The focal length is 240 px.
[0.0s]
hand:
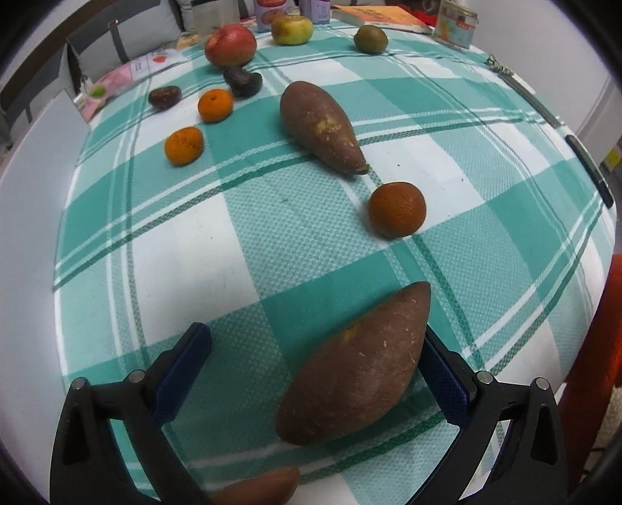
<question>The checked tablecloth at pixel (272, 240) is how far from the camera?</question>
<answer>Close to 13.1 centimeters.</answer>
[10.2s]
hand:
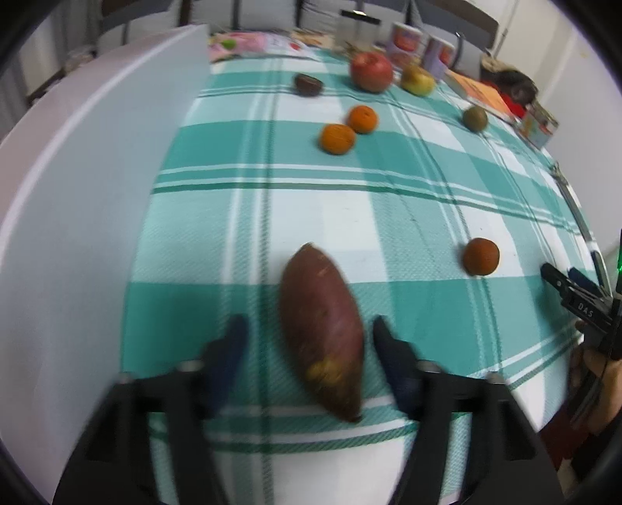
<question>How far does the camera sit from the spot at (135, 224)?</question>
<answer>Looks like 14.0 centimeters.</answer>
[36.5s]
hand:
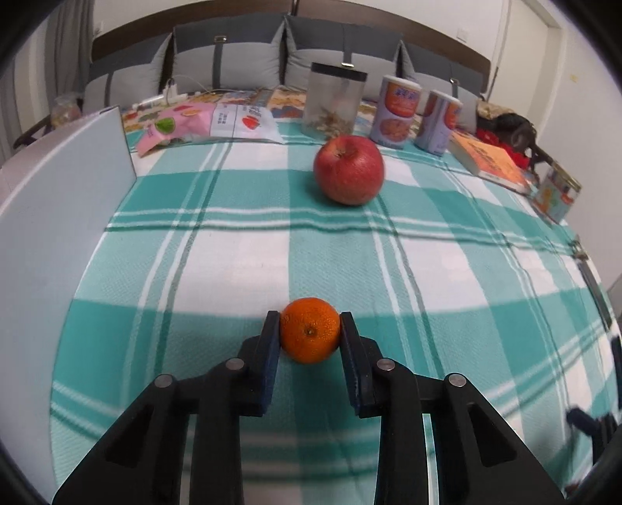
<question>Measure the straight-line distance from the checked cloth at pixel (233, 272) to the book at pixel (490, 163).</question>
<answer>~51.4 centimeters</answer>
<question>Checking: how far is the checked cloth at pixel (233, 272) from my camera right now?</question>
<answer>Looks like 16.1 centimeters.</answer>
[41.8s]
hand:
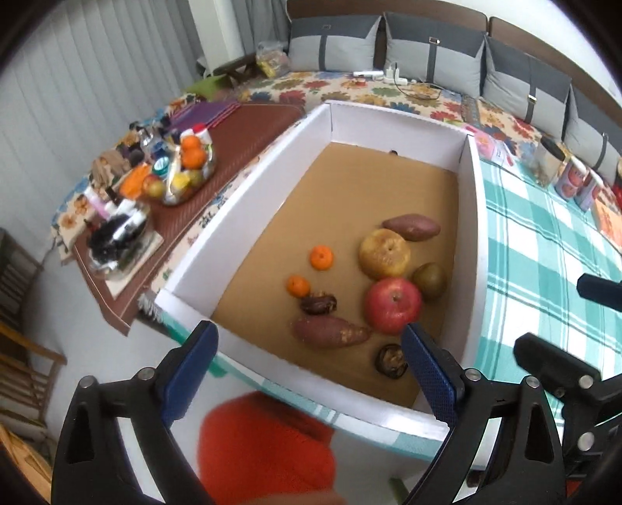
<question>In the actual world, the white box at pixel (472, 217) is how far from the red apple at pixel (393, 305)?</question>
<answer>Best guess: 16.1 centimeters.</answer>
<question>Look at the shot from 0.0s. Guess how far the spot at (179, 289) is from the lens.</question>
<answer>12.2 centimeters or so.</answer>
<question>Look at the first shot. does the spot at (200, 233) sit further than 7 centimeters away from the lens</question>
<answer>Yes.</answer>
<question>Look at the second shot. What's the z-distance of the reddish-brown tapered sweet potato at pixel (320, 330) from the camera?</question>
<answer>Depth: 9.8 centimeters.</answer>
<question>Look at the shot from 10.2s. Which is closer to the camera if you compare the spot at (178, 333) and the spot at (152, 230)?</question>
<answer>Looks like the spot at (178, 333).</answer>
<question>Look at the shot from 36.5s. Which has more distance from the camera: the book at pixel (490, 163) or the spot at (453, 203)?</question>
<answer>The book at pixel (490, 163), I'd say.</answer>
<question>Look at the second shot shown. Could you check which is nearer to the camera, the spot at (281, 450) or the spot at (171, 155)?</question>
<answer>The spot at (281, 450) is nearer.</answer>
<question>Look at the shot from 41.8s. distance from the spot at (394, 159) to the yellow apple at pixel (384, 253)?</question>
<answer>approx 27.1 centimeters</answer>
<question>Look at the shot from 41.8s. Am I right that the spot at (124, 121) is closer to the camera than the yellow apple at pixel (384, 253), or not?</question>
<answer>No.</answer>
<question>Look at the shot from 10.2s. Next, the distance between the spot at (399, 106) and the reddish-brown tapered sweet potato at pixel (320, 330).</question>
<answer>About 33.2 centimeters, straight-line.</answer>
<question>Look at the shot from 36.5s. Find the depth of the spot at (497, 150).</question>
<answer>40.8 centimeters, roughly.</answer>
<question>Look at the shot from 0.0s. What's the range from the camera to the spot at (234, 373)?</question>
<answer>About 10.5 centimeters from the camera.</answer>
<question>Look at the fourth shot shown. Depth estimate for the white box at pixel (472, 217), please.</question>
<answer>Somewhere near 25.5 centimeters.</answer>
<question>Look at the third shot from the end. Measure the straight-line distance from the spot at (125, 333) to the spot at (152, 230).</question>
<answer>It's about 7.6 centimeters.</answer>
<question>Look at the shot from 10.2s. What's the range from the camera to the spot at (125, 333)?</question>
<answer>Around 11.4 centimeters.</answer>
